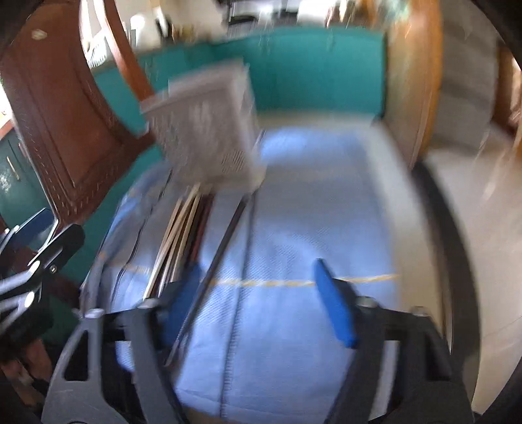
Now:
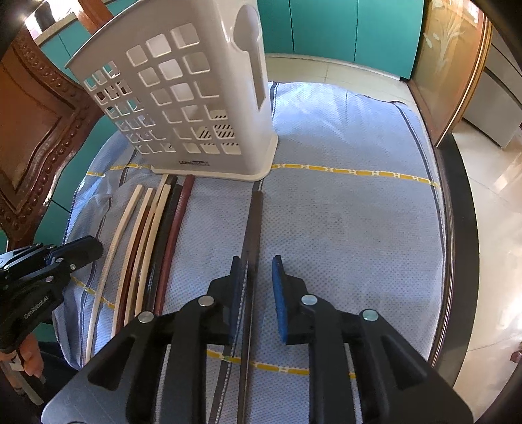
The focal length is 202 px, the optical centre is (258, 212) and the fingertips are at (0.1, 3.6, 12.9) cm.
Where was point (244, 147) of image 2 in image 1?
[247, 167]
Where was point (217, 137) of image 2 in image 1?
[231, 162]
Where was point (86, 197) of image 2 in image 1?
[127, 210]
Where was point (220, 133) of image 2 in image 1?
[233, 159]
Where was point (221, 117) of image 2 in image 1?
[234, 150]
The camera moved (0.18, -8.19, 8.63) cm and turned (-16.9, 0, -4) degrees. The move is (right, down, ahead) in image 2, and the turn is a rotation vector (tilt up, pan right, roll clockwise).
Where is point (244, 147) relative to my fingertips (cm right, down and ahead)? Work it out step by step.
Match in image 1: (247, 167)
Lens distortion: small
Corrected for the turn = (247, 167) rotated by (16.9, 0, 4) degrees = (251, 97)
Shift in y = 97 − 147 = -50 px
Pixels from centre = 97 − 212 = -115 px
Depth = (focal length × move down − pixels from centre × move ahead) / shift = (202 × (-8.19) − (-115) × 8.63) / (-50) = (-1654.38 − (-992.45)) / (-50) = -661.93 / (-50) = 13.2 cm
Right of the camera ≈ -0.9 cm
Down from the camera ≈ -4.4 cm
Offset = (right, down, depth) − fingertips = (-0.9, -4.4, 13.2) − (0.1, 3.6, 12.9) = (-1.0, -8.0, 0.3) cm
If I closed now, would that point be between the fingertips? no
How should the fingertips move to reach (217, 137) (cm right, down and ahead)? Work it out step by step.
Match in image 1: (231, 162)
Lens distortion: small
Corrected for the turn = (231, 162) rotated by (16.9, 0, 4) degrees = (234, 89)
Shift in y = 89 − 137 = -48 px
Pixels from centre = 89 − 212 = -123 px
Depth = (focal length × move down − pixels from centre × move ahead) / shift = (202 × (-8.19) − (-123) × 8.63) / (-48) = (-1654.38 − (-1061.49)) / (-48) = -592.89 / (-48) = 12.4 cm
Right of the camera ≈ -2.7 cm
Down from the camera ≈ -4.8 cm
Offset = (right, down, depth) − fingertips = (-2.7, -4.8, 12.4) − (0.1, 3.6, 12.9) = (-2.8, -8.4, -0.5) cm
If I closed now, would that point be between the fingertips? no
